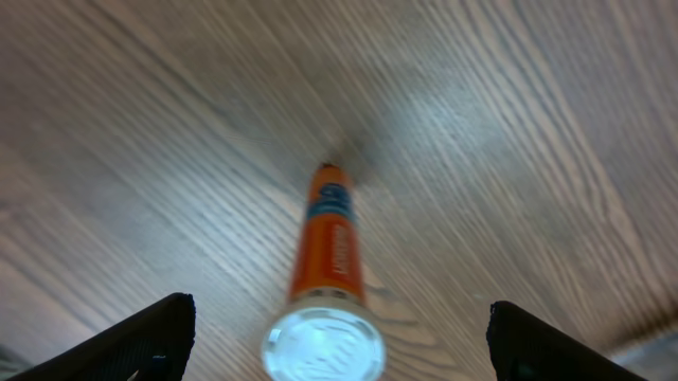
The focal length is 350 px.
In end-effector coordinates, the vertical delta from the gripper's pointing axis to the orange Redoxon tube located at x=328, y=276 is 2 mm up.
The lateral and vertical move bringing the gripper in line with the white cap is 4 mm left and 6 mm down.
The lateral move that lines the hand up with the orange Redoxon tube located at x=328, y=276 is 3 mm left.
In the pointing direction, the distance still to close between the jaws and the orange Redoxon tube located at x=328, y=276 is 13 mm.
